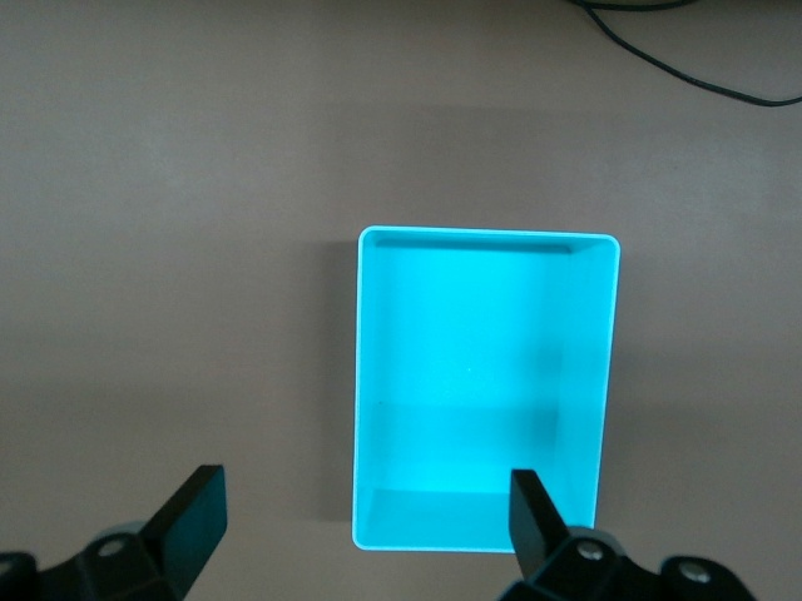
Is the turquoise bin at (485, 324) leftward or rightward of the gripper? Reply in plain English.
In the photo, the turquoise bin at (485, 324) is found to the right of the gripper.
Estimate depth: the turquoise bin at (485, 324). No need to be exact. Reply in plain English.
The turquoise bin at (485, 324) lies at roughly 56 cm from the camera.
